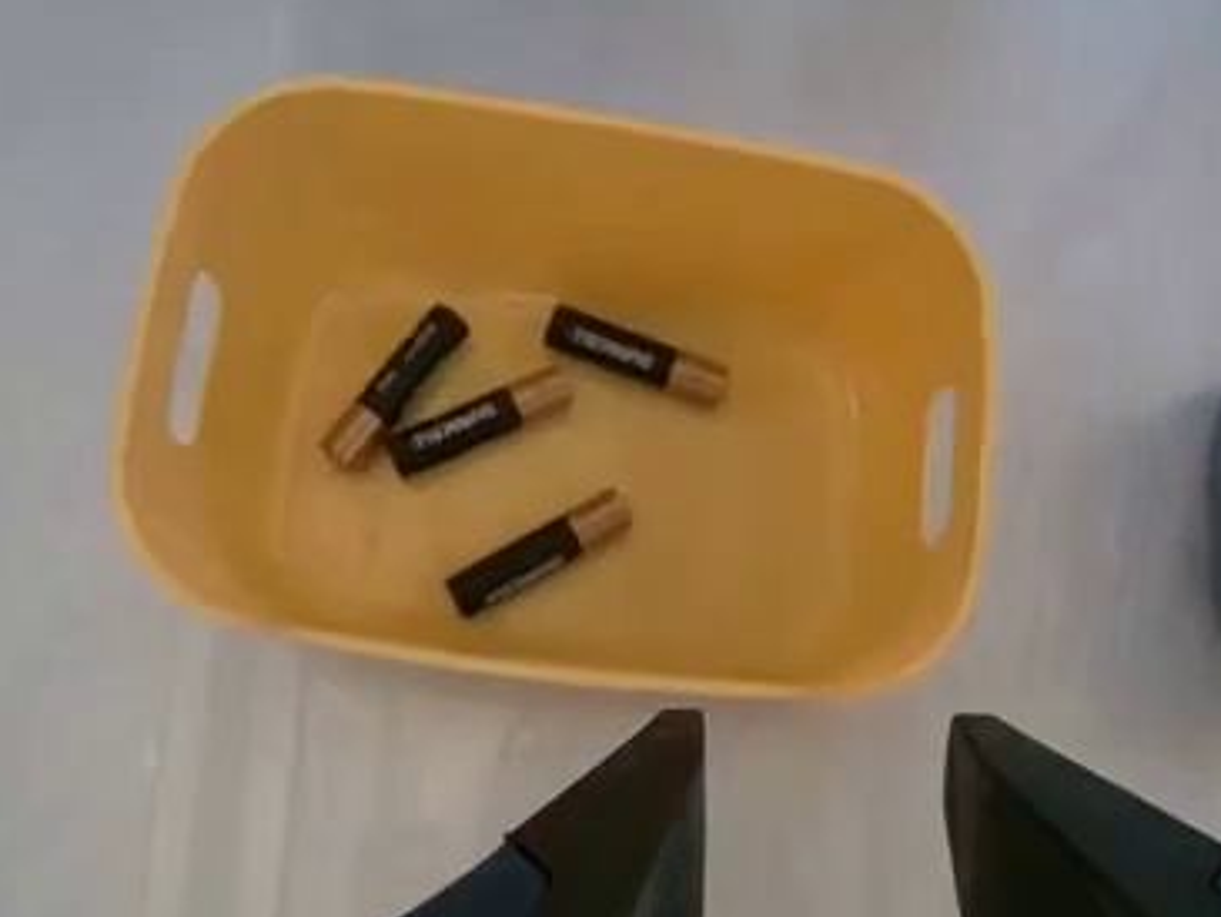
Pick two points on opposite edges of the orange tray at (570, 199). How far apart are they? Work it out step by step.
Real size ≈ 15.7 cm
Edges: (137, 331), (996, 463)
Size in pixels = √((996 − 137)² + (463 − 331)²) = 869 px
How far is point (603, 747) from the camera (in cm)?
24.2
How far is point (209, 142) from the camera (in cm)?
19.4
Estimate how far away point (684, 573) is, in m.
0.248
